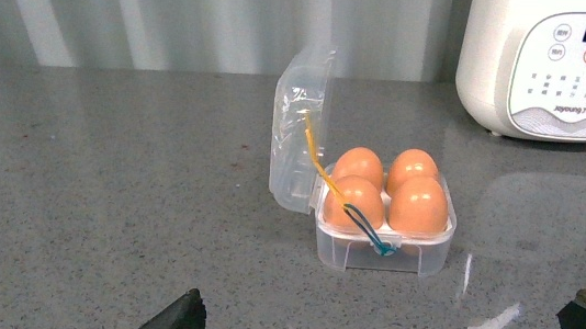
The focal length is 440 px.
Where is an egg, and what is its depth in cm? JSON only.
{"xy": [418, 202], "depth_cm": 29.3}
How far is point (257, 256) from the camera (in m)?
0.320
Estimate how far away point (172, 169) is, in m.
0.430
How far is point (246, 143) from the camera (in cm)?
48.8
